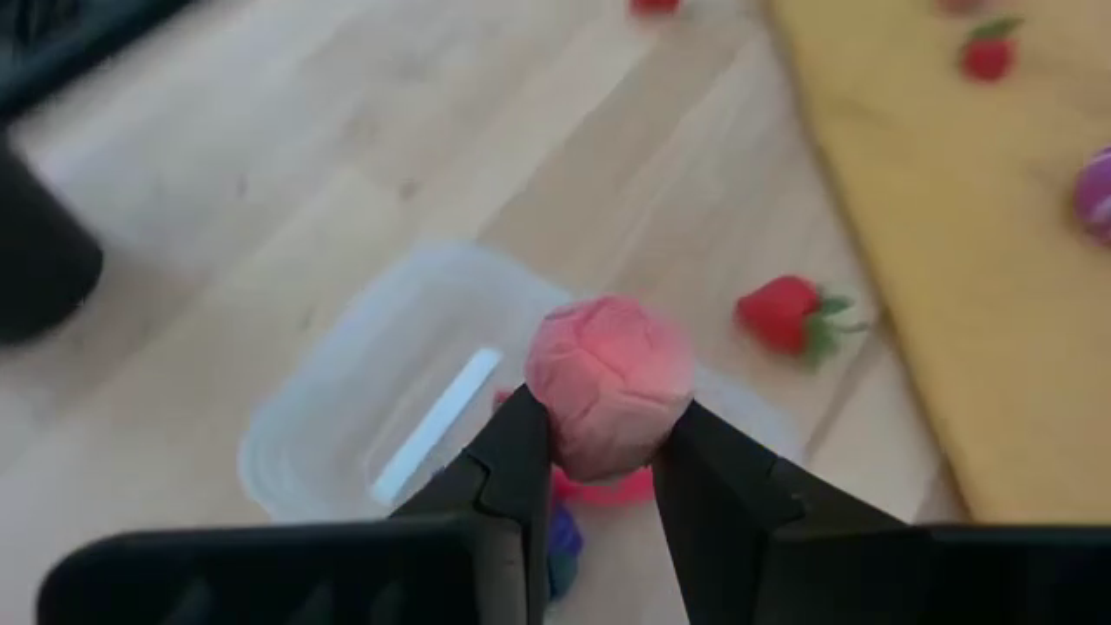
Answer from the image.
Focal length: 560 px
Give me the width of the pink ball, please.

About 0.025 m

